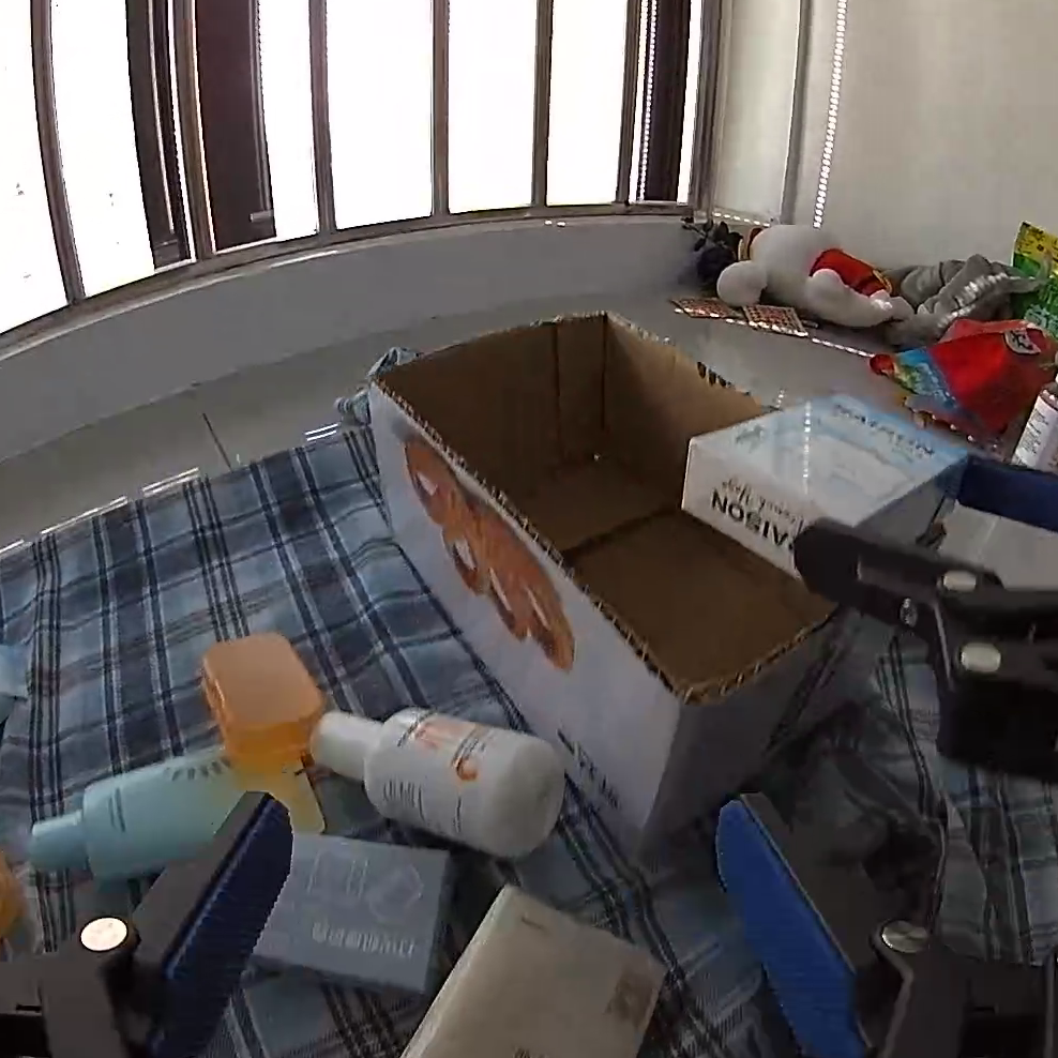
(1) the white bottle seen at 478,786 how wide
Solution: 1.4 inches
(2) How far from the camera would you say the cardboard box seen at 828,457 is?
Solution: 6.4 inches
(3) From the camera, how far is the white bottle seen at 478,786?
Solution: 7.4 inches
